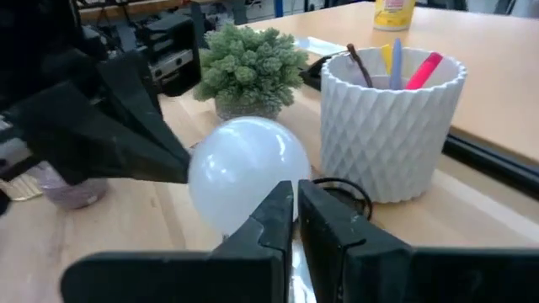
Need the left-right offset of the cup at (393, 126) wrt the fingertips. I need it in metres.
0.081 m to the right

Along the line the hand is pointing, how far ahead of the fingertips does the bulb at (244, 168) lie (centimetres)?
1.1 cm

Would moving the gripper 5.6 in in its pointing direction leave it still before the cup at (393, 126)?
no

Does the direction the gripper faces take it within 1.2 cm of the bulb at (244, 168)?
no

